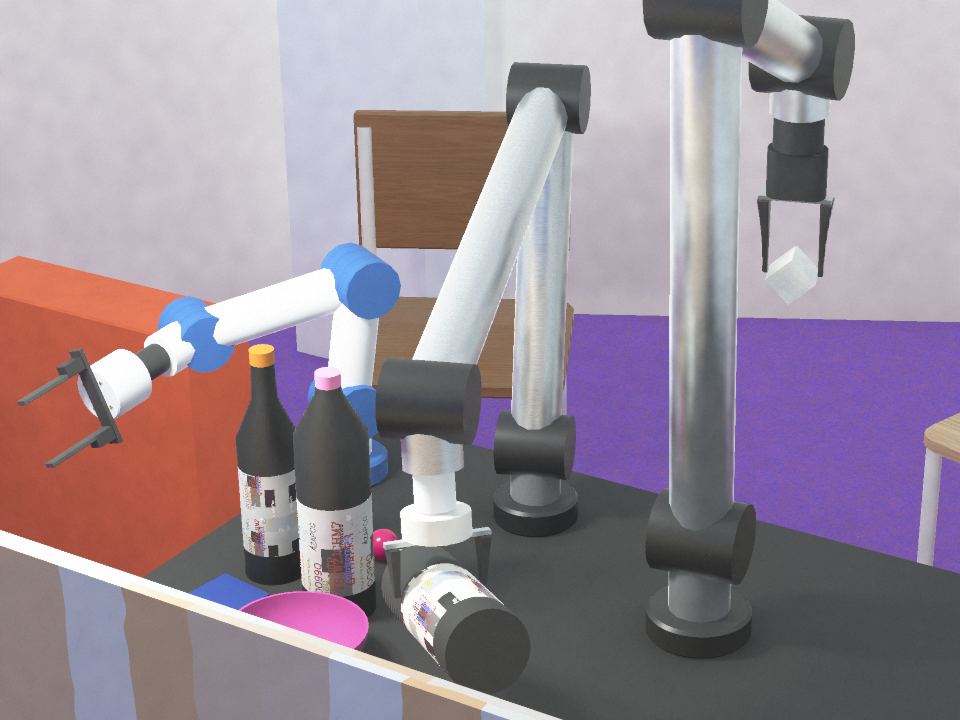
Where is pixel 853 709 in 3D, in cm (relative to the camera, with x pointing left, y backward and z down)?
(-41.0, -217.7, 38.4)

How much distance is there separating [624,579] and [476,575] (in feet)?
0.600

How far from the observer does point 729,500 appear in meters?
2.231

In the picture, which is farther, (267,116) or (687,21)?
(267,116)

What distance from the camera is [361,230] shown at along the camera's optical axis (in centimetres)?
394.2

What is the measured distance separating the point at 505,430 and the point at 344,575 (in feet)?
1.034

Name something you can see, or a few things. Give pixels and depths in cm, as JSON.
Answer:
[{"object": "bottle", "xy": [334, 496], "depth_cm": 228.4}]

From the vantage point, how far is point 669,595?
2302mm

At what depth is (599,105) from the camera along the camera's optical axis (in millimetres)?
4875

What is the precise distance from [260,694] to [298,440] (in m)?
0.685

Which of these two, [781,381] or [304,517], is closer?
[304,517]

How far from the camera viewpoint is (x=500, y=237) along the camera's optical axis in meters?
2.196

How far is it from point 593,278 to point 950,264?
892 mm

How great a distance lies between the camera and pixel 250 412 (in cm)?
237.5

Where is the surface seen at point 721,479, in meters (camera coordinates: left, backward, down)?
(-0.269, -2.207, 0.133)

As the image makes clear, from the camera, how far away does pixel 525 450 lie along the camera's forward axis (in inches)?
98.77

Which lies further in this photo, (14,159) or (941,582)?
(14,159)

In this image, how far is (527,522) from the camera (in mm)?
2532
